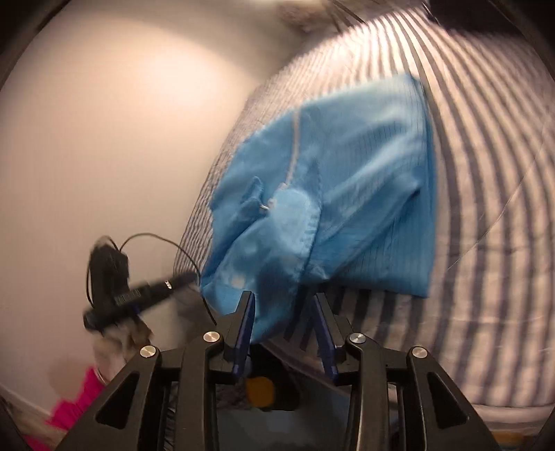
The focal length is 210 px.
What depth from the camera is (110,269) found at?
0.180m

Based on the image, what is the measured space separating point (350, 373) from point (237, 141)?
1.768 ft

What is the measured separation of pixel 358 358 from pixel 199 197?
0.579 meters

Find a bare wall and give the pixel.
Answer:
[104,138]

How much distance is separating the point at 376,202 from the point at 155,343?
2.053ft

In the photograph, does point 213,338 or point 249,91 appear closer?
point 213,338

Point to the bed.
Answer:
(485, 173)

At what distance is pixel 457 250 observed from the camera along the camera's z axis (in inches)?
3.96

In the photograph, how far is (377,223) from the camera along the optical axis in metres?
0.130

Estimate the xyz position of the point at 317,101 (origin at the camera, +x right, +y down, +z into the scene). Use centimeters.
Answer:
(4.7, -16.3, 21.5)

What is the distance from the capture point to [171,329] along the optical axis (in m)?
0.515

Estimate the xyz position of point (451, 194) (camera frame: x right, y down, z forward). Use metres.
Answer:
(0.120, -0.031, 0.110)

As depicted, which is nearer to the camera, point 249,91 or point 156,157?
point 156,157

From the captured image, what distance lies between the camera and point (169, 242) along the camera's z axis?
0.545 meters

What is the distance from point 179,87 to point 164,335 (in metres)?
0.806

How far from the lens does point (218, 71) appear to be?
63.8 centimetres

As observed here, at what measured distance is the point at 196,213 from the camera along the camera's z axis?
0.533 meters

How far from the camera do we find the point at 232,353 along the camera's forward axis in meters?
0.071

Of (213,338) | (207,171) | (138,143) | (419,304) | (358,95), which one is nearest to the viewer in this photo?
(213,338)
